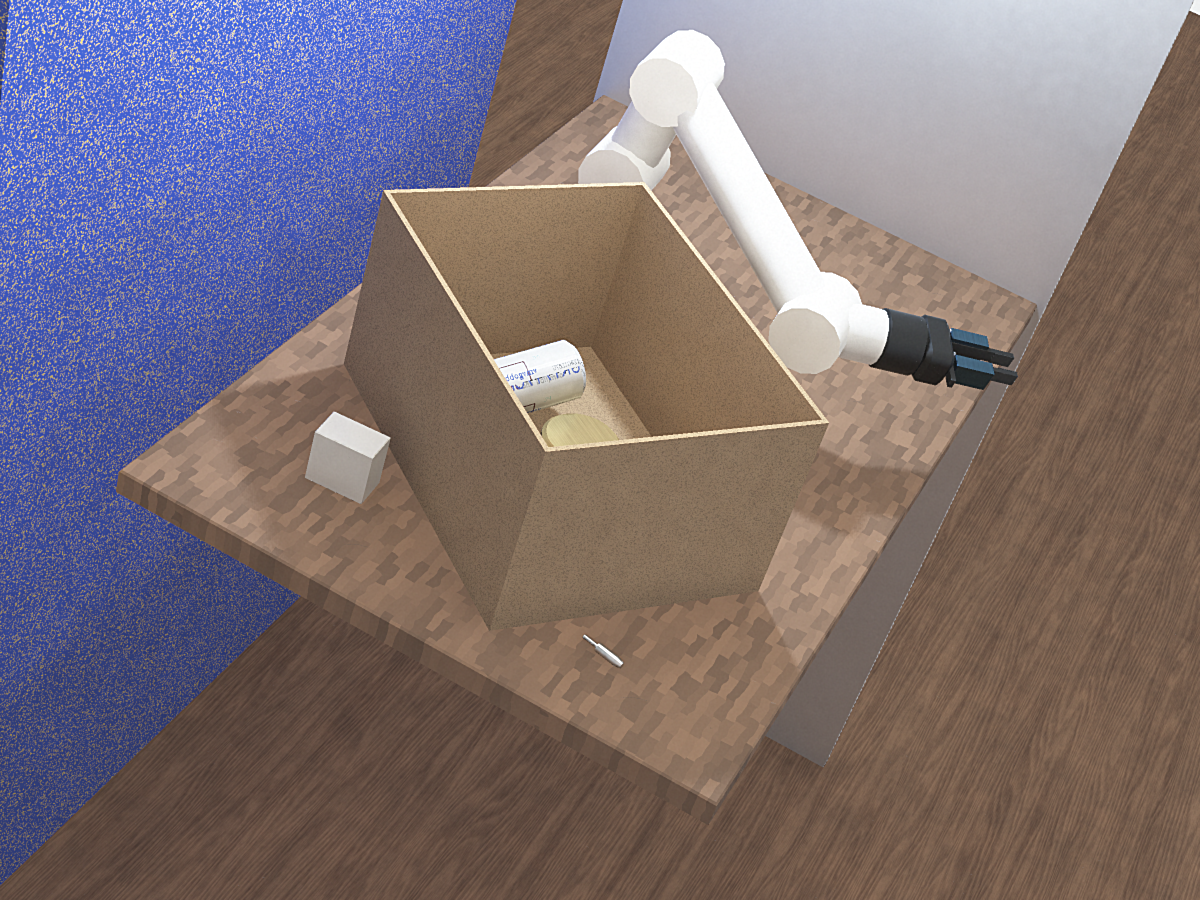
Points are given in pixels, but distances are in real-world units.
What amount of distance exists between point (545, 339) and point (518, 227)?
0.557ft

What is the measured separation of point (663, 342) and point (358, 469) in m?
0.376

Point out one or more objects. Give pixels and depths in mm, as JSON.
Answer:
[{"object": "block", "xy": [347, 457], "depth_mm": 1960}]

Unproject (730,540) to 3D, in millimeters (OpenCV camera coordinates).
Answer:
(126, 87, 1963)

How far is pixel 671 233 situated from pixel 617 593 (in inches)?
15.91

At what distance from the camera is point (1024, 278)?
2615 millimetres

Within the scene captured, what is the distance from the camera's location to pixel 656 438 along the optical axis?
1.819 meters

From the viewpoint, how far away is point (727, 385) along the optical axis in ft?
6.713

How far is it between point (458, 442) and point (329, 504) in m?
0.153

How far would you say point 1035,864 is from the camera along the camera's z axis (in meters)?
3.115

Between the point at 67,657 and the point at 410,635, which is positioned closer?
the point at 410,635

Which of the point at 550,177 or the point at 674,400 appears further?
the point at 550,177

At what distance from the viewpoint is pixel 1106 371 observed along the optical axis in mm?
4289

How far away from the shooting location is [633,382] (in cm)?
221.1

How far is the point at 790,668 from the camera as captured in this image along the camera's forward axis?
1963mm

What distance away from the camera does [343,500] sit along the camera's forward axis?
78.09 inches

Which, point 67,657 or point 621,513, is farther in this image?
point 67,657

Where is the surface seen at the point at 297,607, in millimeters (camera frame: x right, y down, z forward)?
(-464, 242, 3130)
